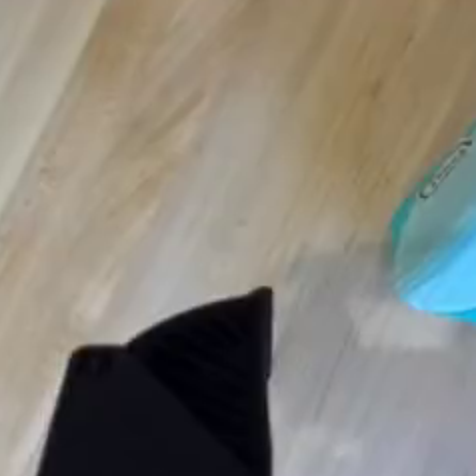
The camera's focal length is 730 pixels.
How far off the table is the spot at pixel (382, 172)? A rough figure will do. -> Roughly 0 cm
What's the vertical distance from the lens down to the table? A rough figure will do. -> Roughly 38 cm
